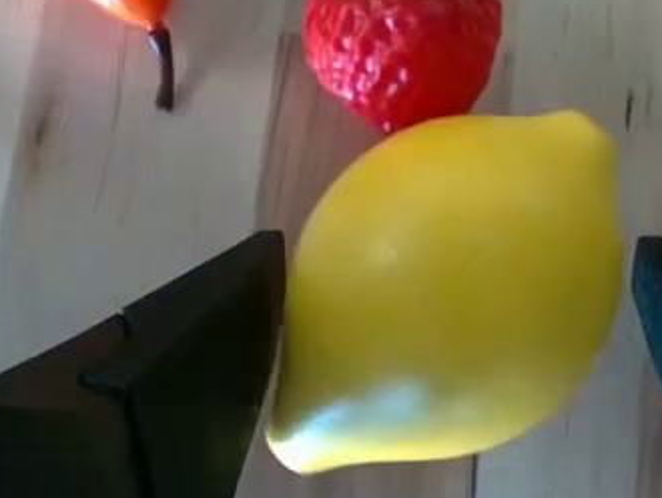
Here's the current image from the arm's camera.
**what move, relative to the hand itself, reaches the larger strawberry @ (404, 7)
Options: 1.0 cm to the left / 4.4 cm down / 0.1 cm back | 1.0 cm to the left / 4.4 cm up / 0.1 cm back**
1.0 cm to the left / 4.4 cm up / 0.1 cm back

**How far does the yellow lemon @ (452, 288) sit to either side of the jaws in cm?**
0.4 cm to the left.

**camera to the yellow lemon @ (452, 288) distance pls
Options: 15.2 cm | 29.2 cm | 8.0 cm | 4.2 cm**
8.0 cm

